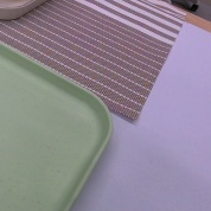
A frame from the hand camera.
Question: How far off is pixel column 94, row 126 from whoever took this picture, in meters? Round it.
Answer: 0.20 m

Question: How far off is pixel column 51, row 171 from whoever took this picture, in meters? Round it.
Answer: 0.17 m

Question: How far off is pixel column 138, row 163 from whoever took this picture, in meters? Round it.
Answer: 0.20 m

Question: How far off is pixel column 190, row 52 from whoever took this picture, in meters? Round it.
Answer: 0.33 m

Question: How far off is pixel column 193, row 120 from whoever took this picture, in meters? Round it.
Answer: 0.25 m

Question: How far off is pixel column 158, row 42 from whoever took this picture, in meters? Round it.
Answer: 0.32 m

